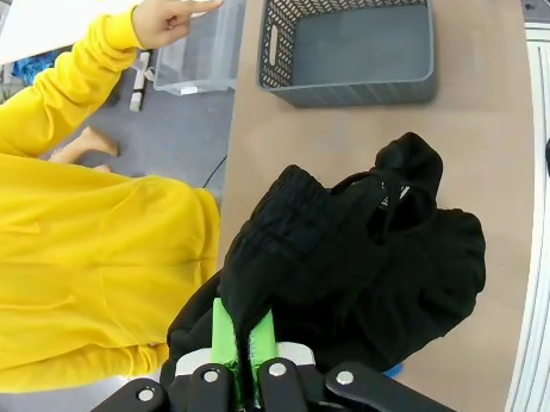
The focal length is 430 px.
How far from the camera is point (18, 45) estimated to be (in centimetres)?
140.7

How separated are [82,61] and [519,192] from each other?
29.94 inches

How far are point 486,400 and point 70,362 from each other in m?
0.702

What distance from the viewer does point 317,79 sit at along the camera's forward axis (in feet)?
2.684

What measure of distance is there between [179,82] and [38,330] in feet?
5.697

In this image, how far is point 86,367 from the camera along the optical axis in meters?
0.652

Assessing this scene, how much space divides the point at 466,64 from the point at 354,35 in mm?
228

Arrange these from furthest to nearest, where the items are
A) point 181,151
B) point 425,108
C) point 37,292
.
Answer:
1. point 181,151
2. point 425,108
3. point 37,292

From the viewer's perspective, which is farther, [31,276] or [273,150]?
[273,150]

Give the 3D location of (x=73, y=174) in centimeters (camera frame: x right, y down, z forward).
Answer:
(-35.9, -5.5, 70.9)

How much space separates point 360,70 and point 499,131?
0.284m

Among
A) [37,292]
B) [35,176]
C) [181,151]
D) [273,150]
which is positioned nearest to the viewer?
[37,292]

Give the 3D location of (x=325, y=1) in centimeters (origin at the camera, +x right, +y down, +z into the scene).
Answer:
(10.2, -39.7, 77.4)

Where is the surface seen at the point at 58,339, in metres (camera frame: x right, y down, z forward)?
(-0.345, 0.219, 0.610)

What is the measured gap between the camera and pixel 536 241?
0.733m

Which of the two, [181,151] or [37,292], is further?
[181,151]

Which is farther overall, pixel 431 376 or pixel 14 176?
pixel 431 376

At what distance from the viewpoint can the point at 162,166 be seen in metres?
2.137

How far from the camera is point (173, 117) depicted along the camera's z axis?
2.147 metres

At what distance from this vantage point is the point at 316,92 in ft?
2.351

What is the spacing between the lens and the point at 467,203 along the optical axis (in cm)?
67.5

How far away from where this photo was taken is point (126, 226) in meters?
0.746

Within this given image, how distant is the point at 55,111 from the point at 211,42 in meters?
1.544
